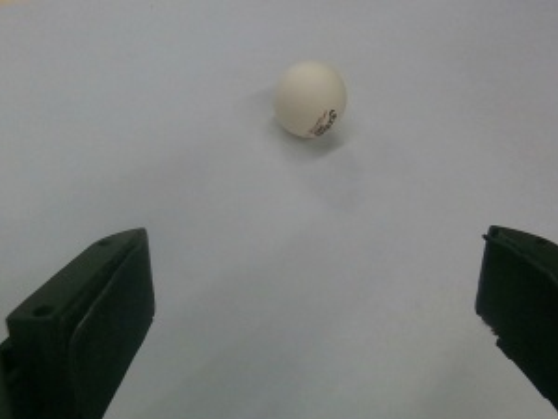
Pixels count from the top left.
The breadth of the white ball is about 0.036 metres.
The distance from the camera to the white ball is 0.206 metres.
